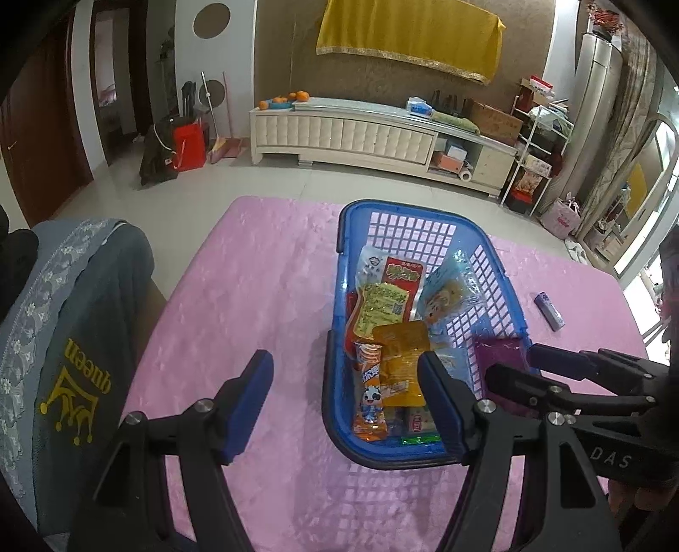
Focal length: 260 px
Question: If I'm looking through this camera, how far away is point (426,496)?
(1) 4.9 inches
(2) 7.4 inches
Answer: 2

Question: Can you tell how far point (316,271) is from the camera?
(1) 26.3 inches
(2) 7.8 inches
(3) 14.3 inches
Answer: 3

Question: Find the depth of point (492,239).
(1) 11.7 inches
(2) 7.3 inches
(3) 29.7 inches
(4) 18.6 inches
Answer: 4

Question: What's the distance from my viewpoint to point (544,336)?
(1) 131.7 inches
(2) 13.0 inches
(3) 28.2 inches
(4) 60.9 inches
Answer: 2

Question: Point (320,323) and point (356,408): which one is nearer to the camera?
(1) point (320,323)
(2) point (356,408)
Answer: 2

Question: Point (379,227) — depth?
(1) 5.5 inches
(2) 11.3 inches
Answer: 2

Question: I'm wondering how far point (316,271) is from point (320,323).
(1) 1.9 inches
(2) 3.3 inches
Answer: 2

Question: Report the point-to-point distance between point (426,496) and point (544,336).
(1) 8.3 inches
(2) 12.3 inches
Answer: 2

